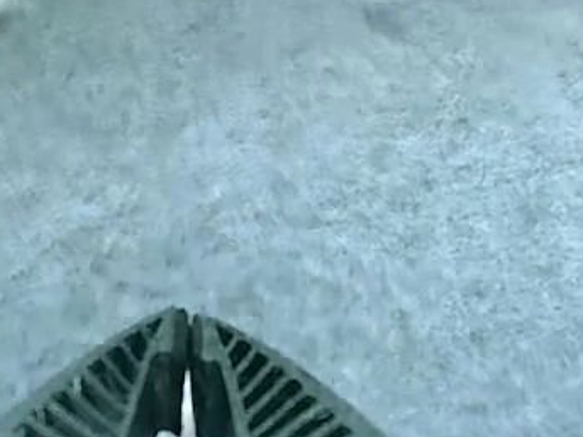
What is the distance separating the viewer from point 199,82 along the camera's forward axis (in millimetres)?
261

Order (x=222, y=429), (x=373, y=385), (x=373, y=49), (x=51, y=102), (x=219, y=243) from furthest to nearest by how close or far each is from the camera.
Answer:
(x=373, y=49), (x=51, y=102), (x=219, y=243), (x=373, y=385), (x=222, y=429)

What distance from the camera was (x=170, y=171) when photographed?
0.24 metres

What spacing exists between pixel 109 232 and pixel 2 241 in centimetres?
3.1

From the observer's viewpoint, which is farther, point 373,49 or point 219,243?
point 373,49

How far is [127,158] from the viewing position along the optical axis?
0.24 m

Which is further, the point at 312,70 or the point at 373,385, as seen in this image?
the point at 312,70

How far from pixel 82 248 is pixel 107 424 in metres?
0.12

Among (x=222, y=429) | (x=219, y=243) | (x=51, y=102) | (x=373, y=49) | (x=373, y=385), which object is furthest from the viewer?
(x=373, y=49)

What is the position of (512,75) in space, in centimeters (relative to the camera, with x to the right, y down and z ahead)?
(7.7, -5.0, 27.0)

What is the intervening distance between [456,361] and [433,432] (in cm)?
2.1

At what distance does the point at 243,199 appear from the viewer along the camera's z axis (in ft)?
0.76

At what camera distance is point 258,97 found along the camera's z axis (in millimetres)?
257

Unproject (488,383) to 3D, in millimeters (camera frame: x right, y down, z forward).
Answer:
(50, 42, 200)

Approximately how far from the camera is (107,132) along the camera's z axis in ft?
0.80

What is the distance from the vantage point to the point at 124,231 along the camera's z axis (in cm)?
22.2

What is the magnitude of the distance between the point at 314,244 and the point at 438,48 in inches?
3.93

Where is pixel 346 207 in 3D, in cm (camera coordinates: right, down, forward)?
(1.7, -0.3, 23.1)

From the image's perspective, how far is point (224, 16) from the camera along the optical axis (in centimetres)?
28.3

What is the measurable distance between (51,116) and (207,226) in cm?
7.0

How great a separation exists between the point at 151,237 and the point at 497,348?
0.10 metres

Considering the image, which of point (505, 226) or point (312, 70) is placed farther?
point (312, 70)

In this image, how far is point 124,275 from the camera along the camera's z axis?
21.3 centimetres
